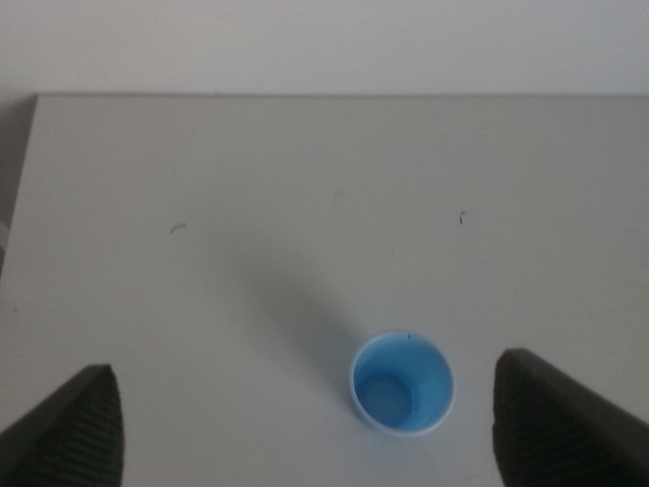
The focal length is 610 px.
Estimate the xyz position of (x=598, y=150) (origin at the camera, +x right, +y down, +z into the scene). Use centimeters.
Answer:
(27.3, -9.3, 63.0)

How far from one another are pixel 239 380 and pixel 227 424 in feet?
0.113

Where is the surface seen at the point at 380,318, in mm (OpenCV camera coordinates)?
(47, 63, 519)

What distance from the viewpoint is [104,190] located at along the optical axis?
1.831 ft

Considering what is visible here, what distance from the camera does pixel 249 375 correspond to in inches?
19.22

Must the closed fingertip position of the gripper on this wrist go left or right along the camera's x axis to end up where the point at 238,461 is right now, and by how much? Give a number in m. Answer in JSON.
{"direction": "left", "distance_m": 0.062}

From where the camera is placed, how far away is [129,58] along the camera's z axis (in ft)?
1.842

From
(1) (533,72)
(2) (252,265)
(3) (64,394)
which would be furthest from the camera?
(1) (533,72)

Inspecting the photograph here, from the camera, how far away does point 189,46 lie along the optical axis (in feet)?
1.807

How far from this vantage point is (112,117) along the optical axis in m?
0.596

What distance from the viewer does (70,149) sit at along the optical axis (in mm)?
575

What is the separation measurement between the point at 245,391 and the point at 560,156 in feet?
1.261

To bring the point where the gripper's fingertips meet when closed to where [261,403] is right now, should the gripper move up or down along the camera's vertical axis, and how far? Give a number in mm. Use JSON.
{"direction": "down", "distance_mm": 95}

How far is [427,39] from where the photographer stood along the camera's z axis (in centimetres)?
55.6

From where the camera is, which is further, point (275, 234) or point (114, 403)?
point (275, 234)

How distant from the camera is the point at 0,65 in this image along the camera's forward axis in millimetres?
561

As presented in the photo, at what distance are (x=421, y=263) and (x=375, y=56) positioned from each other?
196 mm

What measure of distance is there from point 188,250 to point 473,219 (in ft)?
0.860

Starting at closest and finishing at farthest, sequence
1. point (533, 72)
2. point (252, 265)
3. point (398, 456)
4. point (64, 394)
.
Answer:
point (64, 394)
point (398, 456)
point (252, 265)
point (533, 72)

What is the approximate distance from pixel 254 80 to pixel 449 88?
0.633ft

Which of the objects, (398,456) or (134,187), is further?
(134,187)

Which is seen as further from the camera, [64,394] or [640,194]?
[640,194]

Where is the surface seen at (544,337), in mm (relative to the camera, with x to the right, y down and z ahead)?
(185, 79, 529)

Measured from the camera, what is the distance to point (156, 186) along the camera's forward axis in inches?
22.21

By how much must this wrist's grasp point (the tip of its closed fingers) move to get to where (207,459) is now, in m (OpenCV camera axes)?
(-0.086, 0.131, 0.338)

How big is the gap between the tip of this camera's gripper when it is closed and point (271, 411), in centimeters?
37.2

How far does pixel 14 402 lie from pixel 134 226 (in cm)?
17.4
